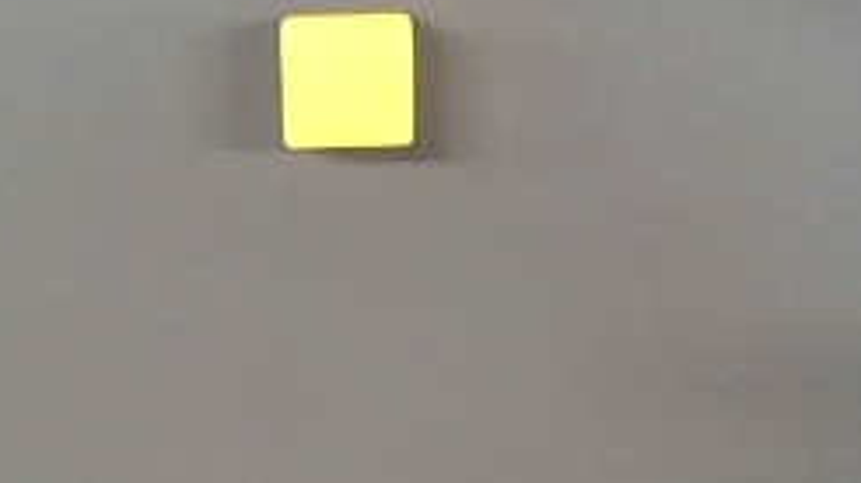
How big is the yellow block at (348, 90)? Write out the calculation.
Physical size ~ 5.0 cm
Endpoints: (348, 15), (348, 148)
Size in the image = 148 - 15 = 133 px
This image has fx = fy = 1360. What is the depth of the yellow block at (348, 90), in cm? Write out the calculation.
Depth = focal length * physical size / size in the image = 1360 * 5.0 / 133 = 51.1 cm
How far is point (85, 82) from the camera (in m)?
0.57
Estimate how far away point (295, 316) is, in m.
0.59
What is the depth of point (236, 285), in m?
0.59
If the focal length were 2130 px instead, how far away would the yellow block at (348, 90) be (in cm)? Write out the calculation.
Depth = focal length * physical size / size in the image = 2130 * 5.0 / 133 = 80.1 cm
